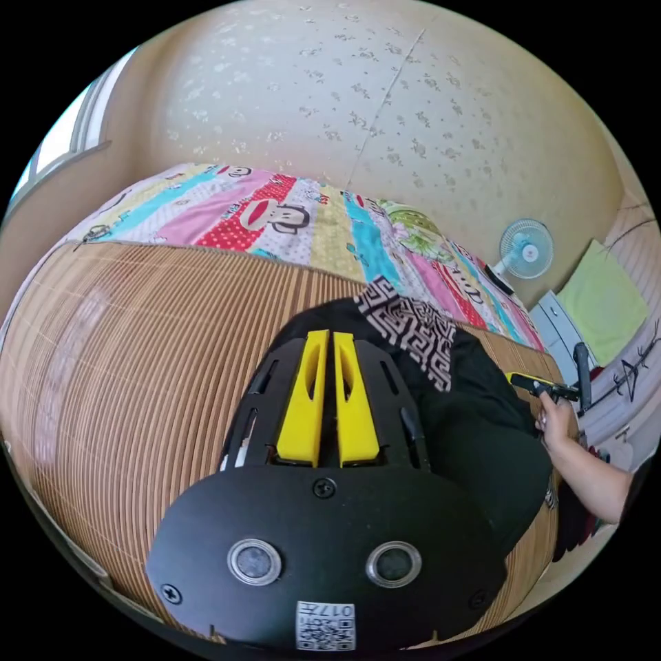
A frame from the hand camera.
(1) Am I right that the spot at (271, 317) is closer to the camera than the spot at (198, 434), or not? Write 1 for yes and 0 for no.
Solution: 0
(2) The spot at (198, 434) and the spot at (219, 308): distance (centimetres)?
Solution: 18.2 cm
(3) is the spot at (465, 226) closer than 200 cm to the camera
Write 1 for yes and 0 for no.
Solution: 1
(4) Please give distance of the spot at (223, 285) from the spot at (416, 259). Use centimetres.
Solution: 69.1 cm
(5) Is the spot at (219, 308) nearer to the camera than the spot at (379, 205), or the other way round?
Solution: the spot at (219, 308)
